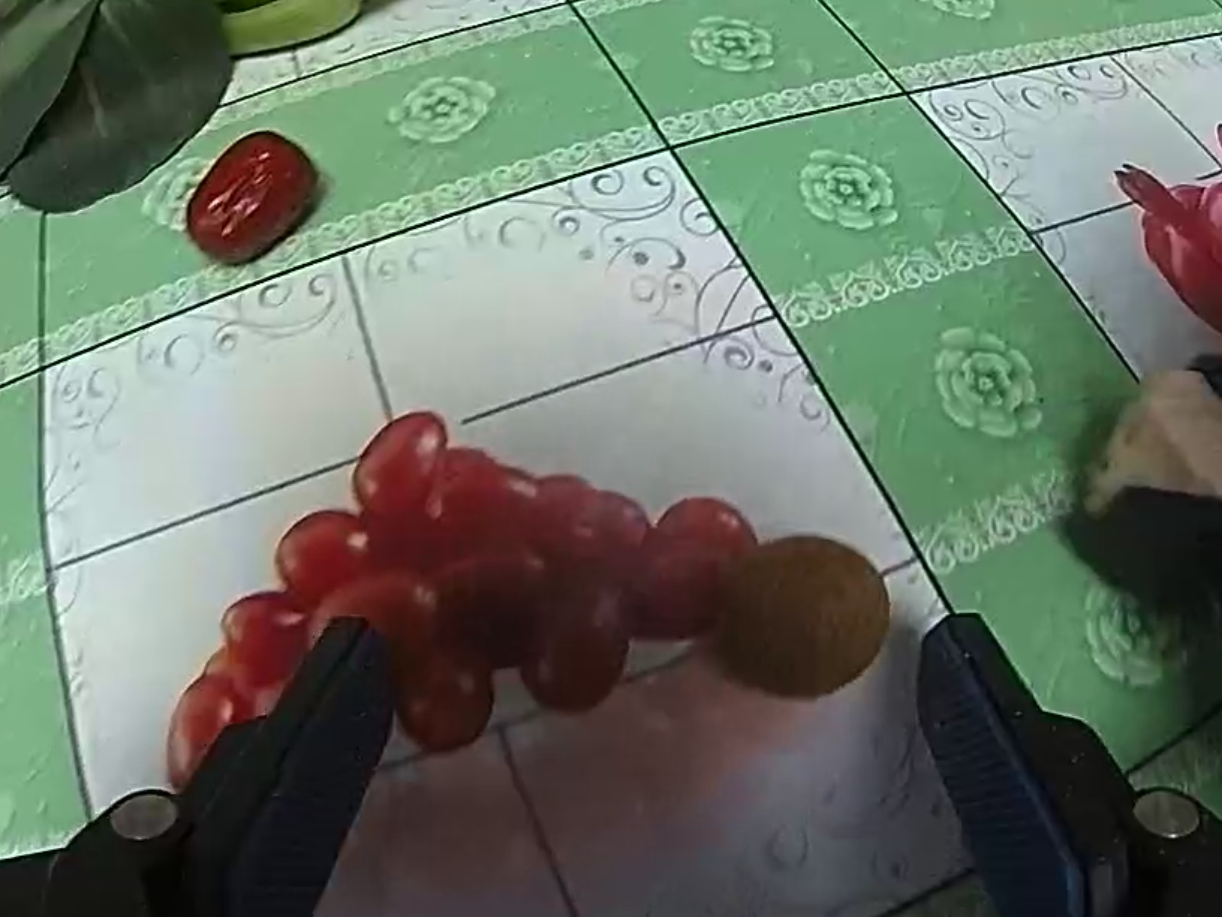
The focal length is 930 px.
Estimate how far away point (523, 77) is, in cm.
19.8
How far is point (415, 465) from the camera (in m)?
0.145
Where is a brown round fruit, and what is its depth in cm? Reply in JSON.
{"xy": [800, 615], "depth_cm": 11.4}
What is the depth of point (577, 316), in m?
0.161
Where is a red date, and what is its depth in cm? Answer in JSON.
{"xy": [250, 195], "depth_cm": 15.9}
